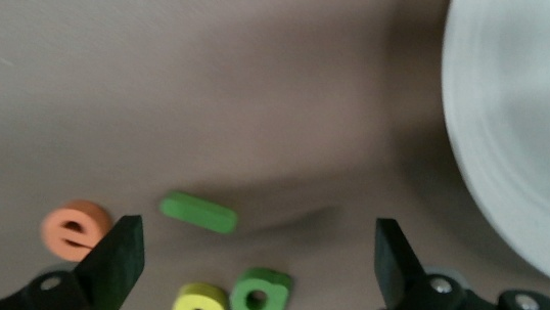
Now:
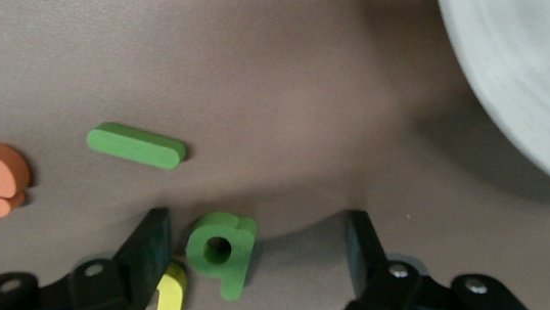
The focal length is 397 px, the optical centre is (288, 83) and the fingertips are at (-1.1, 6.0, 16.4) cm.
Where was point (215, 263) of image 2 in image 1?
out of view
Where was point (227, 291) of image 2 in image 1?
out of view
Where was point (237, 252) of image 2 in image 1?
[272, 302]
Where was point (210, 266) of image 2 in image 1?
out of view
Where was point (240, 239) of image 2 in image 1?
[275, 291]
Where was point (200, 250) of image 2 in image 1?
[242, 300]
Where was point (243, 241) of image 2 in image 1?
[278, 293]
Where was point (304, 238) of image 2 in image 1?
[328, 294]
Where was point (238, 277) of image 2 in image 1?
out of view
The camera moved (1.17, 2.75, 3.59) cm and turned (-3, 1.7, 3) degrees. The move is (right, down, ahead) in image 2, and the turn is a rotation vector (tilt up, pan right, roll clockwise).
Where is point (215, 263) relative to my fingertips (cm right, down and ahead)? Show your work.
Same point in image 1: out of view, so can't triangulate
Estimated depth ≈ 14.7 cm
Right of the camera = (x − centre x) × depth / focal length = (215 − 288) × 14.7 / 397 = -2.7 cm
Down from the camera = (y − centre y) × depth / focal length = (263 − 83) × 14.7 / 397 = 6.7 cm
From the fingertips = (right, down, depth) − fingertips = (-2.7, 6.7, 14.7) − (-1.1, 6.0, 16.4) = (-1.6, 0.7, -1.7) cm
Between the fingers? yes
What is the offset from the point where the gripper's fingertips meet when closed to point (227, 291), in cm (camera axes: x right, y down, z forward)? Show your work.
Same point in image 1: out of view, so can't triangulate
Estimated depth ≈ 14.9 cm
Right of the camera = (x − centre x) × depth / focal length = (227 − 288) × 14.9 / 397 = -2.3 cm
Down from the camera = (y − centre y) × depth / focal length = (291 − 83) × 14.9 / 397 = 7.8 cm
From the fingertips = (right, down, depth) − fingertips = (-2.3, 7.8, 14.9) − (-1.1, 6.0, 16.4) = (-1.2, 1.8, -1.5) cm
Between the fingers? maybe
